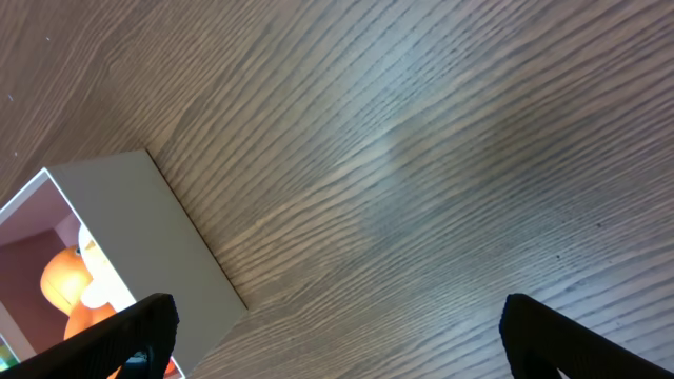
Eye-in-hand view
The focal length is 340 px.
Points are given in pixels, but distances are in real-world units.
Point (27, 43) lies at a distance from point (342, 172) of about 35.0 centimeters.
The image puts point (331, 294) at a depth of 30.9 centimeters.
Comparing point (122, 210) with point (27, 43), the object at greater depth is point (27, 43).
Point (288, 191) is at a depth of 29.6 centimeters.
